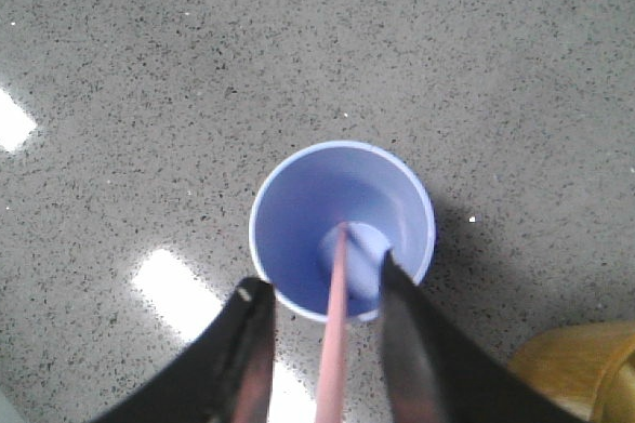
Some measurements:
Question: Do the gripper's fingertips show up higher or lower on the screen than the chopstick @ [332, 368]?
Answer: Higher.

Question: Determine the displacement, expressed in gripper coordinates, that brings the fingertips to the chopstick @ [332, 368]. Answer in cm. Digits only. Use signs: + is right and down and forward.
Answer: (0.3, 4.2, 3.2)

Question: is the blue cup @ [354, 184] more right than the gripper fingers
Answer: Yep.

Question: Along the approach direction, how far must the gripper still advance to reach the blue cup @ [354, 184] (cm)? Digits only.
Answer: 15.2

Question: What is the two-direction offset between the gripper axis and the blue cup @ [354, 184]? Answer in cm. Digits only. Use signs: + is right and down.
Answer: (1.7, 3.2)

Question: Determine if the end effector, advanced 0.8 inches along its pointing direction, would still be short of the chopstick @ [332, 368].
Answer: Yep.

